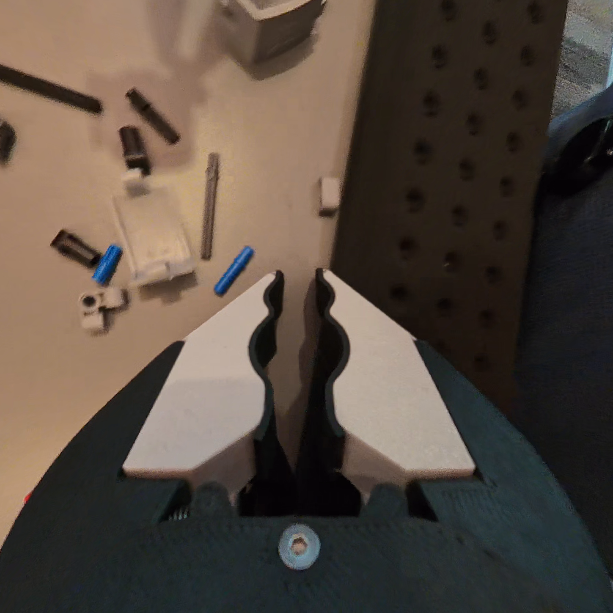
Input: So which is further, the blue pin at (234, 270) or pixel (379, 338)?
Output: The blue pin at (234, 270)
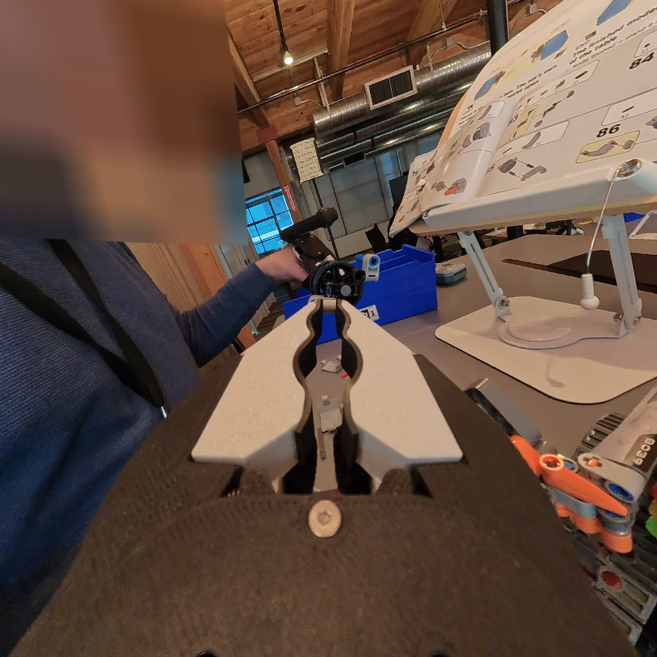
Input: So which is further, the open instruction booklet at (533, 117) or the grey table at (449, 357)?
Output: The grey table
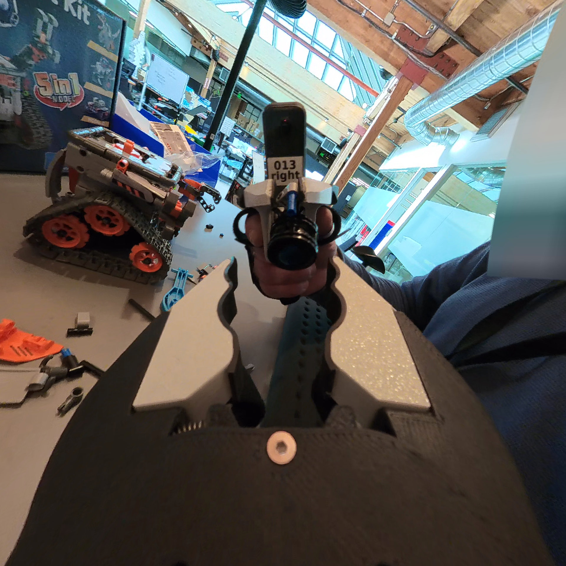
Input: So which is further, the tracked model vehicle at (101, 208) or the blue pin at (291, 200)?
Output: The tracked model vehicle
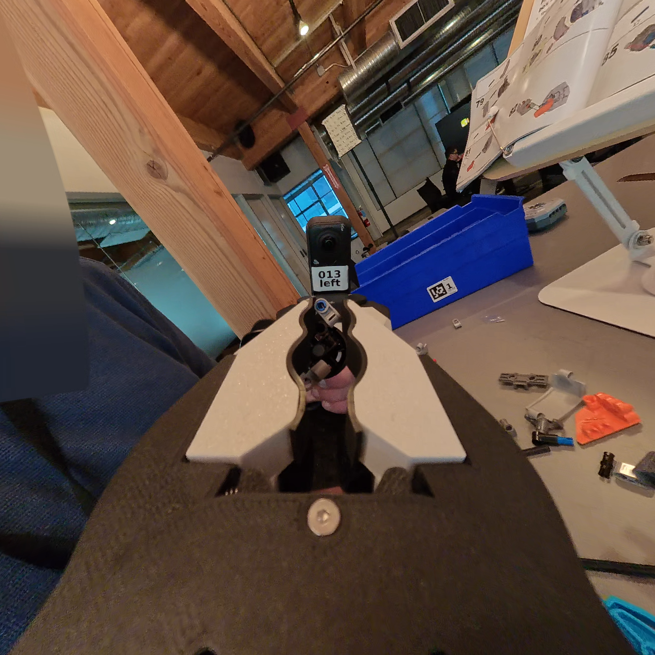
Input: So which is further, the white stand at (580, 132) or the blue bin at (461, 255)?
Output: The blue bin
